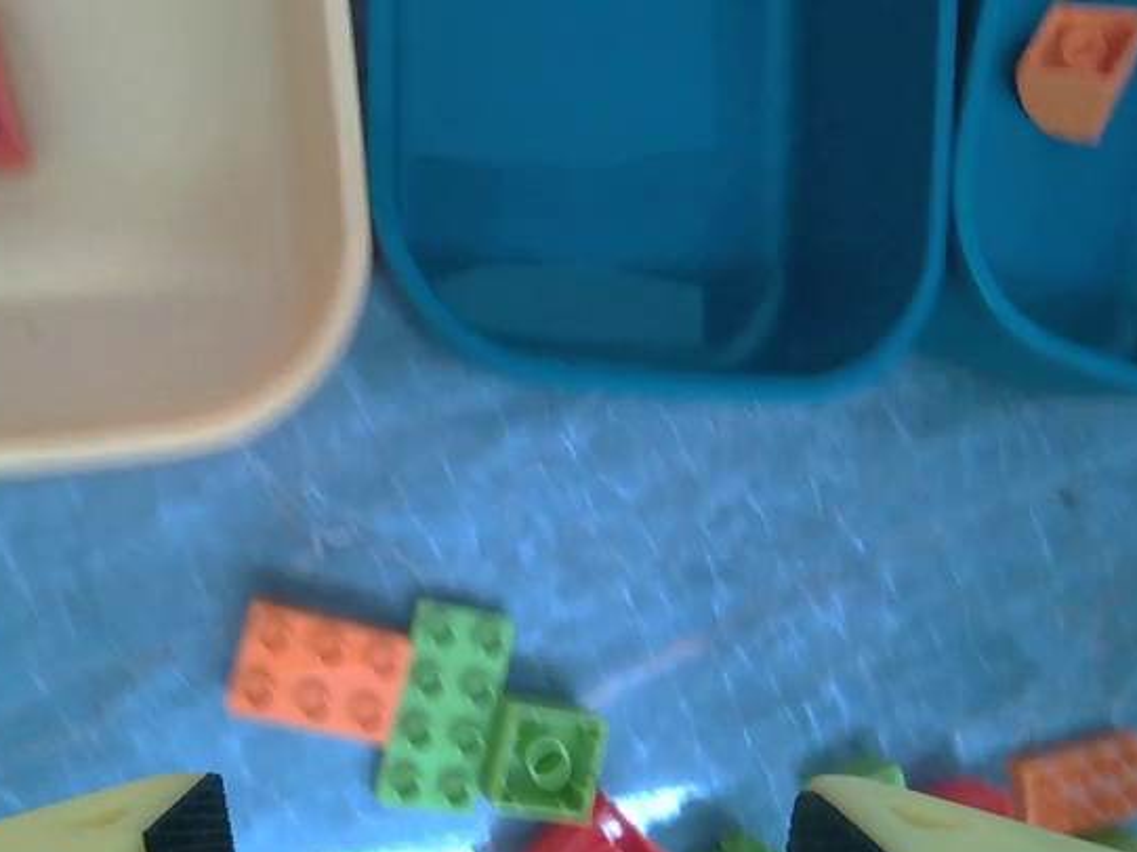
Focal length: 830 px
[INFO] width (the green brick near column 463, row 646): 3 cm
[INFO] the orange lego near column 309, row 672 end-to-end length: 5 cm
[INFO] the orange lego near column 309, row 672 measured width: 3 cm
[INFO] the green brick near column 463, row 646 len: 6 cm
